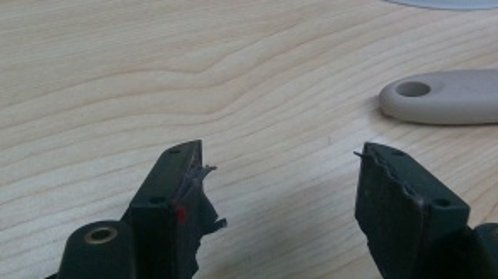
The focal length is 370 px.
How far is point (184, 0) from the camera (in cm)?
19.9
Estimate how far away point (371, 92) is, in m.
0.167
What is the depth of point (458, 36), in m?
0.190
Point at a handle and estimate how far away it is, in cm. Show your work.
Position in the image: (492, 96)
Opposite edges: (493, 69), (494, 120)
Span in pixels = sqrt((494 - 493)^2 + (120 - 69)^2) = 51 px
True span: about 2.2 cm
Depth = focal length * true span / span in pixels = 370 * 2.2 / 51 = 16.0 cm
